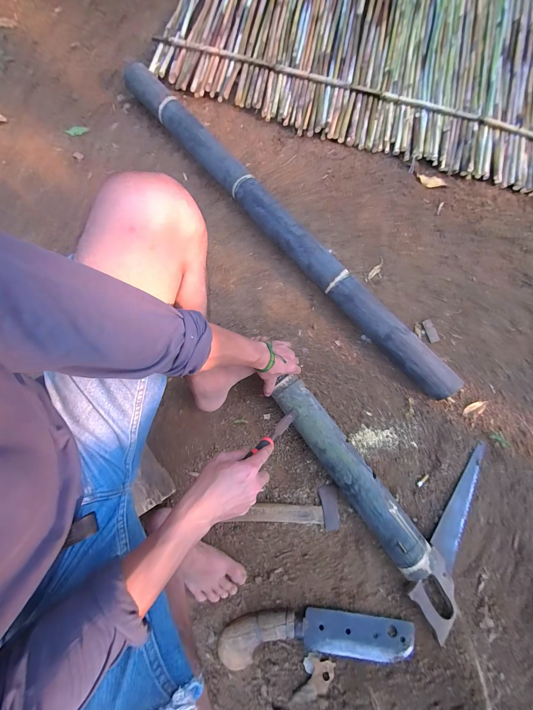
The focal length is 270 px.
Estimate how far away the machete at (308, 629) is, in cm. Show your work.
Endpoints: (218, 640), (415, 633)
Actual size ≈ 39.1 cm
Size in the image = √((415 - 218)² + (640 - 633)²) = 197 px
Depth = focal length × actual size / size in the image = 270 × 39.1 / 197 = 53.6 cm
